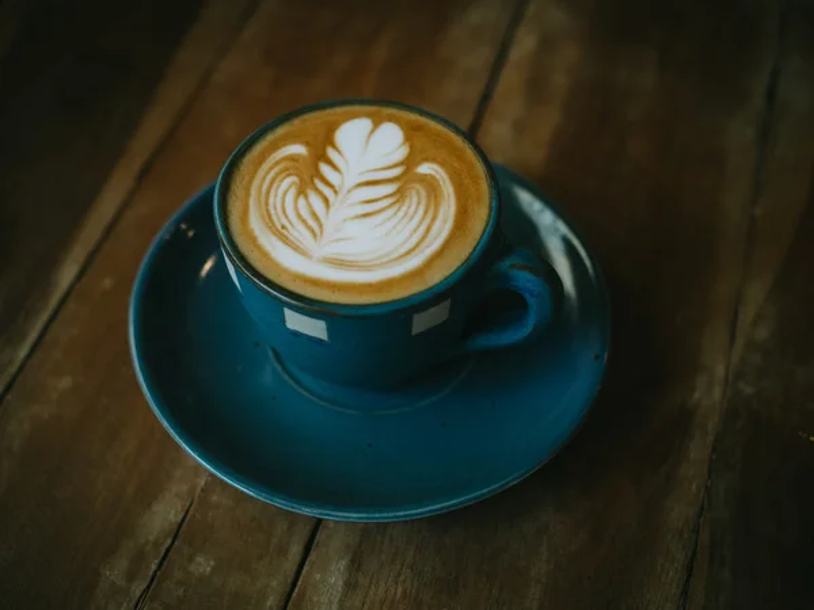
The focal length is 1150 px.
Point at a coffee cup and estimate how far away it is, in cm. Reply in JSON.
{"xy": [373, 246], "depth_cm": 35.4}
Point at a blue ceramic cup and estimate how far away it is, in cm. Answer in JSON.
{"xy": [407, 323], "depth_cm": 34.4}
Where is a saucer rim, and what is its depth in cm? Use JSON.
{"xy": [319, 506], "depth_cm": 35.0}
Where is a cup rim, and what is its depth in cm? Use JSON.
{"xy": [349, 307], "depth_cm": 33.8}
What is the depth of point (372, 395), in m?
0.39
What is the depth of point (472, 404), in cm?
38.5
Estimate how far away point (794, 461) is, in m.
0.39
